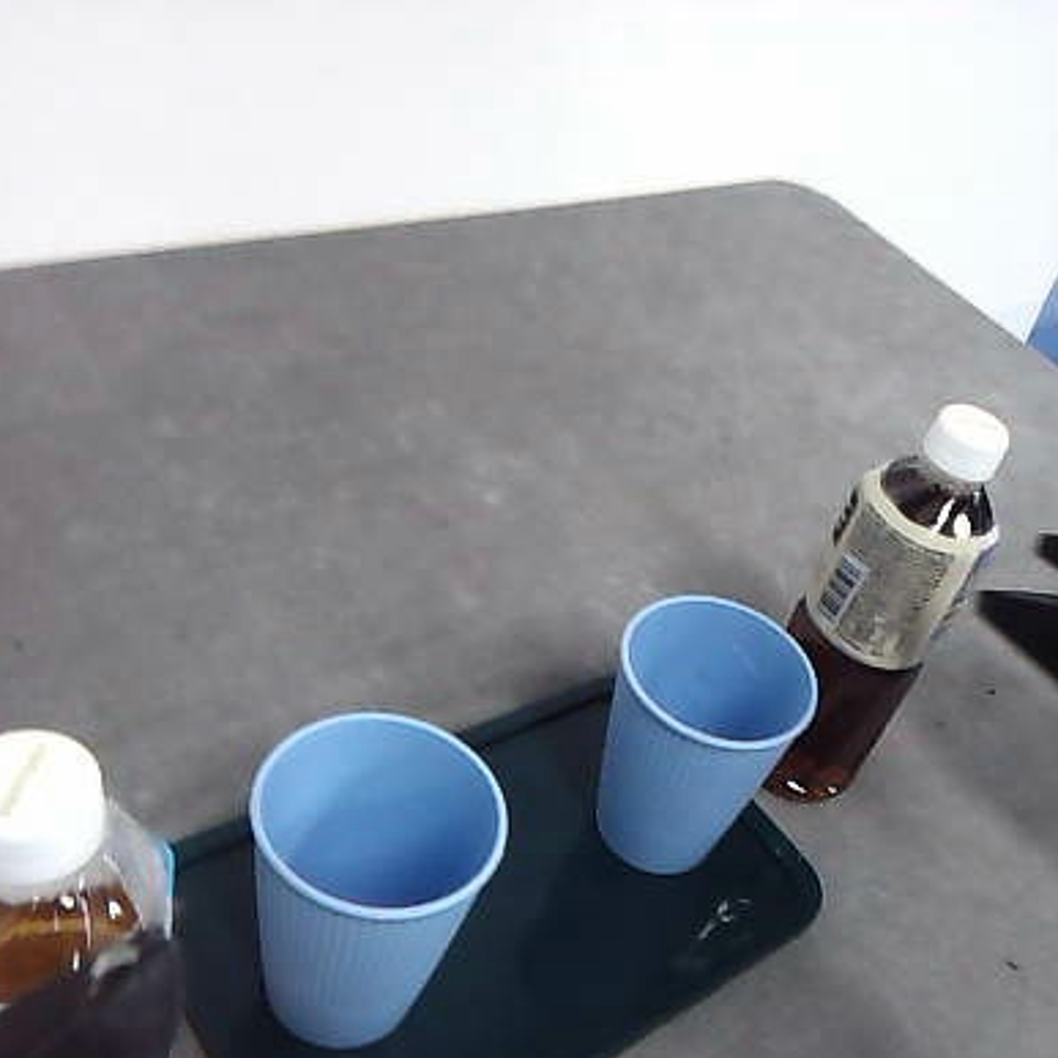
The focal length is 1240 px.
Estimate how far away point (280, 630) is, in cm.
60.8
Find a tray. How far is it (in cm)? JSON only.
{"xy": [578, 950], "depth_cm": 52.7}
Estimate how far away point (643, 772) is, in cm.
51.5
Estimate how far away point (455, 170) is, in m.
0.92
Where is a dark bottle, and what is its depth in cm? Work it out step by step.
Pixel: (911, 534)
Edges: (820, 569), (935, 632)
Size in the image = sqrt((935 - 820)^2 + (632 - 569)^2) = 131 px
Real size: about 5.7 cm
Depth = focal length * real size / size in the image = 1240 * 5.7 / 131 = 54.0 cm
